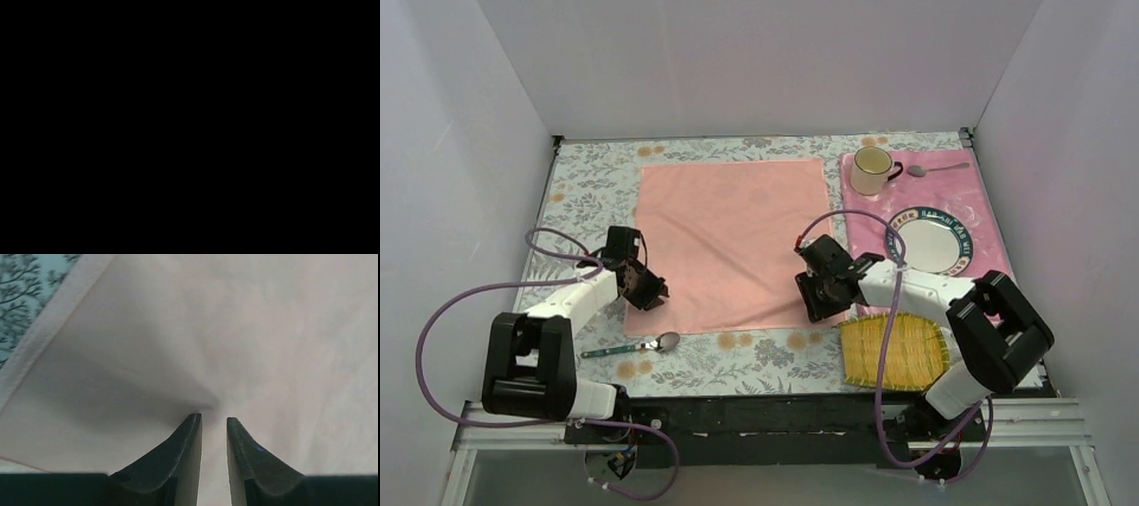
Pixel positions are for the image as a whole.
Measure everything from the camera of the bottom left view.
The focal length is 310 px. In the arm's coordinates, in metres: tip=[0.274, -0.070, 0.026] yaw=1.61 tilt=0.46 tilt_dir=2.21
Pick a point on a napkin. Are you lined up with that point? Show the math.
Napkin: pixel (284, 314)
Where the gripper would land: (206, 412)
Offset right in the picture ≈ 0.038 m
Offset up in the picture ≈ 0.049 m
Picture right, in the arm's axes = (cos(yaw), sin(yaw)) = (cos(1.61), sin(1.61)) = (-0.039, 0.999)
Picture up, in the arm's axes = (-sin(yaw), cos(yaw)) = (-0.999, -0.039)
Move = offset right × picture right + offset up × picture up = 0.038 × (-0.039, 0.999) + 0.049 × (-0.999, -0.039) = (-0.050, 0.036) m
Goal = tip + move = (0.274, -0.070) + (-0.050, 0.036) = (0.224, -0.034) m
Distance to move = √((-0.050)² + 0.036²) = 0.062 m
Lined up (within 0.02 m)? 0.062 ≥ 0.02, so no
